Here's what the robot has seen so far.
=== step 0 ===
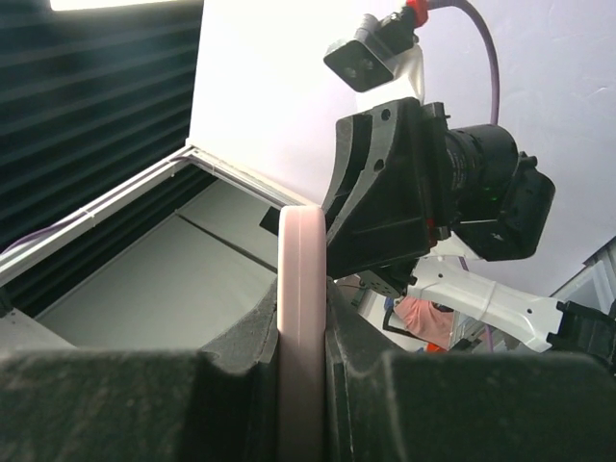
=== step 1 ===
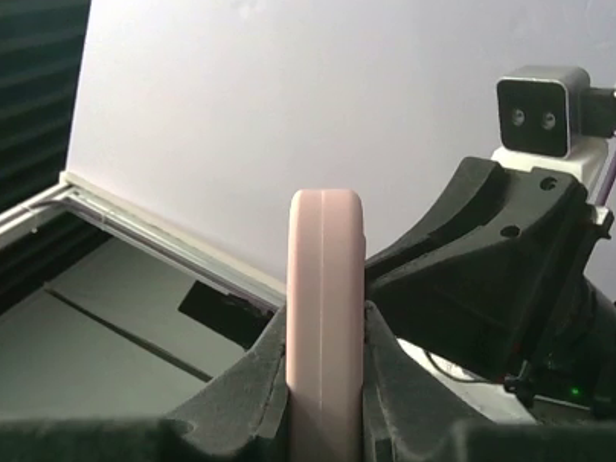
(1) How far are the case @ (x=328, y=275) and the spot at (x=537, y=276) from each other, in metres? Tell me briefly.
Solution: Around 0.19 meters, point to point.
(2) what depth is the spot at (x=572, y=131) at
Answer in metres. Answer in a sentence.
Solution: I'd estimate 0.29 meters.
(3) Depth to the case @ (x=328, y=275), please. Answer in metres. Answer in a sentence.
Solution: The camera is 0.09 meters from the case @ (x=328, y=275).
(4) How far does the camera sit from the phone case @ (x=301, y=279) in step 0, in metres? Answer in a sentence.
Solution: I'd say 0.09 meters.
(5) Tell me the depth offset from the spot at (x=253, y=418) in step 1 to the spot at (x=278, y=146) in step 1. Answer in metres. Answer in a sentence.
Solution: The spot at (x=278, y=146) in step 1 sits 0.76 meters further back.
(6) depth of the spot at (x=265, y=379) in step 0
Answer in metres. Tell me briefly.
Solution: 0.06 meters, roughly.
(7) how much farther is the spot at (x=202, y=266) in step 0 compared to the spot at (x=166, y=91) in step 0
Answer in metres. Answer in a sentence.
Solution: That's about 0.53 meters.
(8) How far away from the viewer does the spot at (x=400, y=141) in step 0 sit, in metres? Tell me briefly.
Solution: Somewhere near 0.24 meters.
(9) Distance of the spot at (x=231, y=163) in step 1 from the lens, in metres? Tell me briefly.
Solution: Around 0.88 meters.
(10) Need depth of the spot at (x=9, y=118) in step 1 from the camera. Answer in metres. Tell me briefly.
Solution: Roughly 2.64 meters from the viewpoint.
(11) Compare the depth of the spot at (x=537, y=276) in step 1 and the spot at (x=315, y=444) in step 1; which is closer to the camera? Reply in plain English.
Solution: The spot at (x=315, y=444) in step 1, by the look of it.
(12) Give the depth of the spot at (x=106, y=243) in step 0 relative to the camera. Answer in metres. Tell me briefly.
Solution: 2.90 meters or so.
